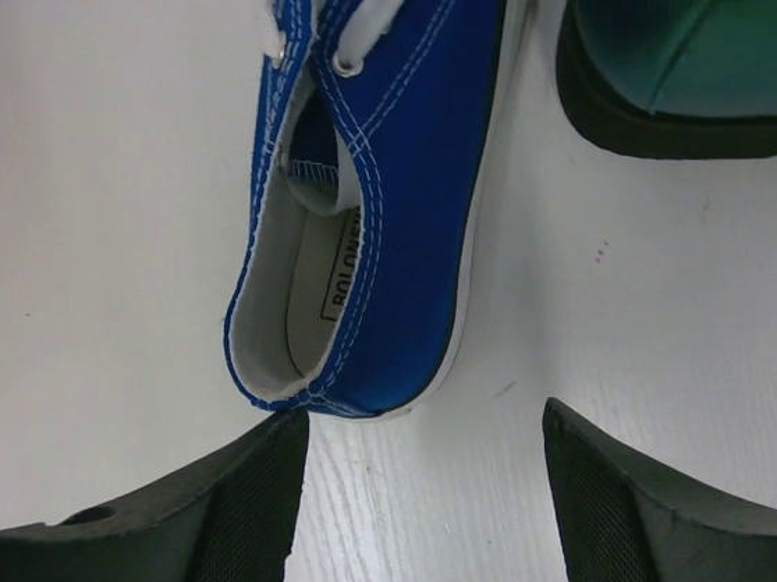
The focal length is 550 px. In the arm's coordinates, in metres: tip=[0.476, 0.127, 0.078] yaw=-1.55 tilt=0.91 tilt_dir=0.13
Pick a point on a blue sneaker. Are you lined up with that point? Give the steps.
Blue sneaker: pixel (385, 91)
Going straight down, the gripper lands at: (448, 395)
Offset right in the picture ≈ -0.009 m
Offset up in the picture ≈ 0.088 m
Picture right, in the arm's axes = (cos(yaw), sin(yaw)) = (cos(-1.55), sin(-1.55)) = (0.021, -1.000)
Picture up, in the arm's axes = (-sin(yaw), cos(yaw)) = (1.000, 0.021)
Move = offset right × picture right + offset up × picture up = -0.009 × (0.021, -1.000) + 0.088 × (1.000, 0.021) = (0.088, 0.011) m
Goal = tip + move = (0.476, 0.127) + (0.088, 0.011) = (0.564, 0.138) m
Distance to move = √(0.088² + 0.011²) = 0.089 m
Lined up (within 0.02 m)? 0.089 ≥ 0.02, so no
